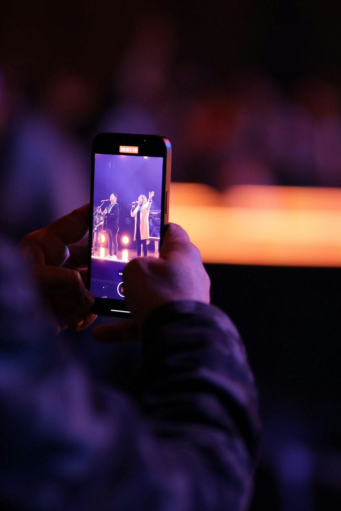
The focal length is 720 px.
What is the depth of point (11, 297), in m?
0.318
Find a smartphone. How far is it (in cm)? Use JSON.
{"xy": [124, 211], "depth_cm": 59.9}
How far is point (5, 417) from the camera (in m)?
0.315
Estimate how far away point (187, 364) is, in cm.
37.2
